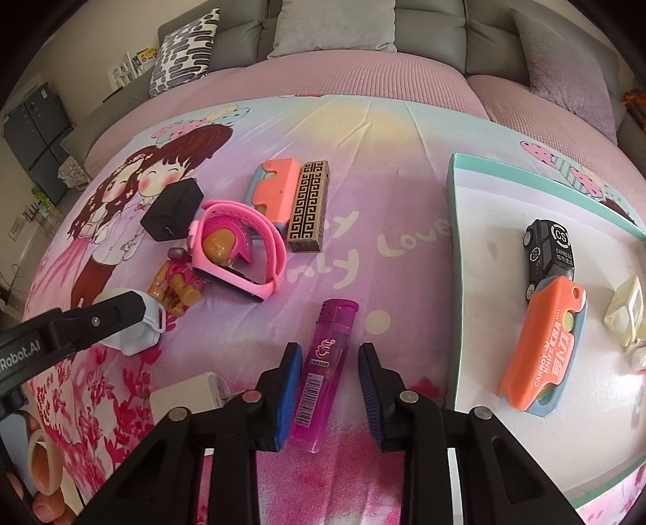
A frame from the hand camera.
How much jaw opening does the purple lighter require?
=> 1.8 centimeters.
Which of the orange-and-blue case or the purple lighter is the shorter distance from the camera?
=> The purple lighter.
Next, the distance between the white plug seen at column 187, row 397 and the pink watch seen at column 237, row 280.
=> 6.7 centimeters.
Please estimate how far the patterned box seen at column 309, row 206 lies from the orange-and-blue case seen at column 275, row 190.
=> 3.0 centimeters.
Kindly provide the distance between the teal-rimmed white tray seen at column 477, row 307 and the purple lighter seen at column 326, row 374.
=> 9.2 centimeters.
